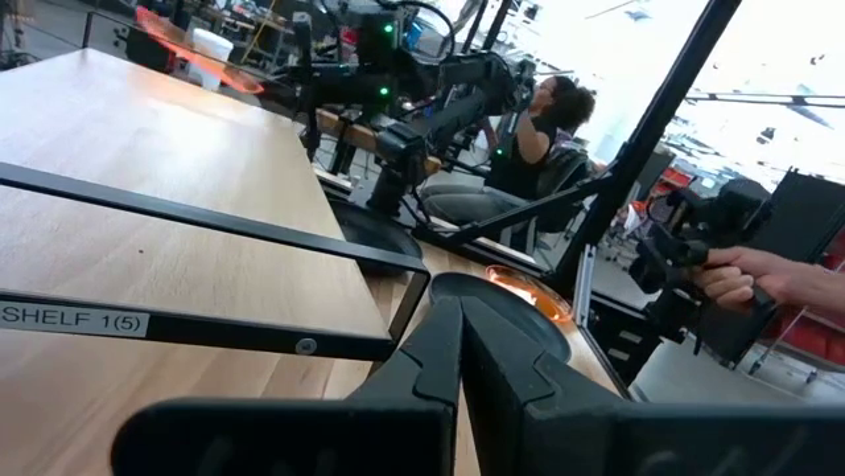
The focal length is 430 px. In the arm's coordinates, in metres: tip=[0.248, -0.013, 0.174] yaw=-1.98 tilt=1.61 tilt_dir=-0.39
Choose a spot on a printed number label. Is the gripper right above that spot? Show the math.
Printed number label: at (24, 316)
Where the gripper would land: (389, 466)
Gap right in the picture ≈ -0.112 m
Gap up in the picture ≈ 0.008 m
Picture right, in the arm's axes = (cos(yaw), sin(yaw)) = (cos(-1.98), sin(-1.98)) = (-0.398, -0.917)
Picture up, in the arm's axes = (-sin(yaw), cos(yaw)) = (0.917, -0.398)
Move = gap right · picture right + gap up · picture up = -0.112 · (-0.398, -0.917) + 0.008 · (0.917, -0.398) = (0.052, 0.100) m
New position = tip + move = (0.248, -0.013) + (0.052, 0.100) = (0.300, 0.087) m
Length of the move = √(0.052² + 0.100²) = 0.113 m
Lined up (within 0.02 m)? 0.113 ≥ 0.02, so no
